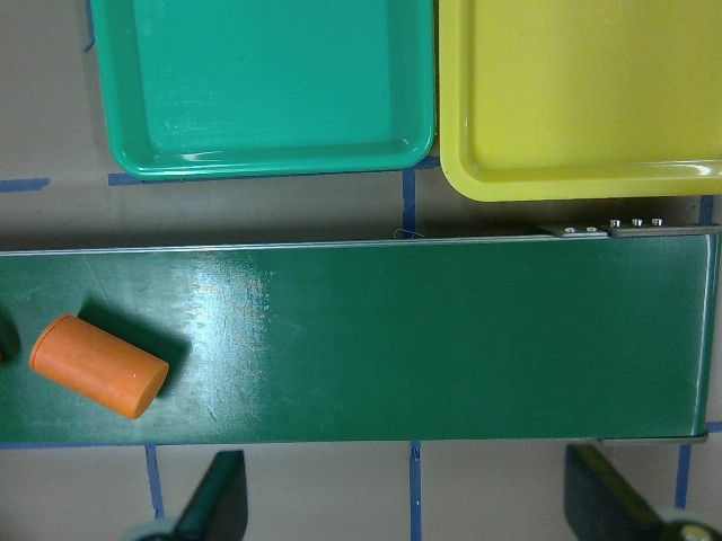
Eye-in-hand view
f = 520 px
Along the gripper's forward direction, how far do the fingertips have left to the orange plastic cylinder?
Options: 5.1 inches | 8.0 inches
8.0 inches
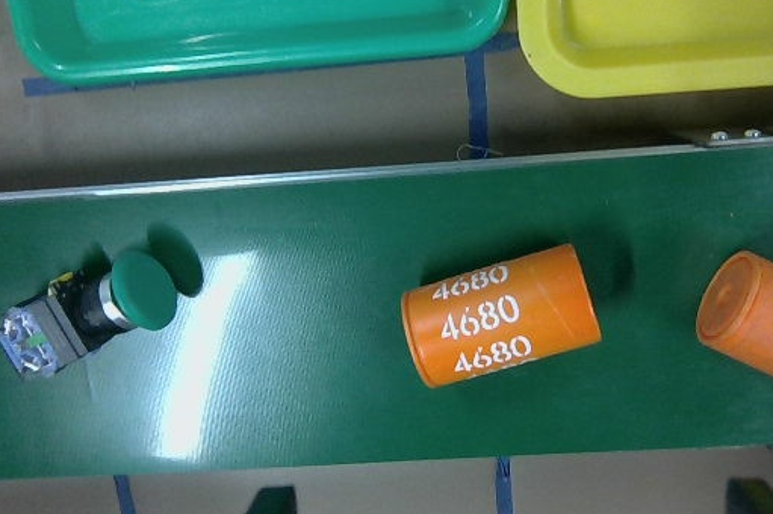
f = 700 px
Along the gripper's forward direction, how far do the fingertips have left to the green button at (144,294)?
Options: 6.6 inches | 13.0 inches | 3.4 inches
6.6 inches
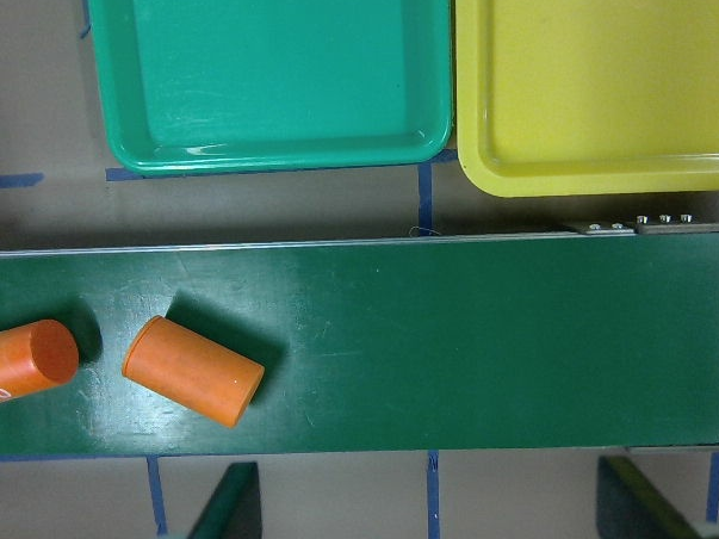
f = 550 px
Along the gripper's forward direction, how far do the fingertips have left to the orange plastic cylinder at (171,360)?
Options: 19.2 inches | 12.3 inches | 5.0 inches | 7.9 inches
7.9 inches
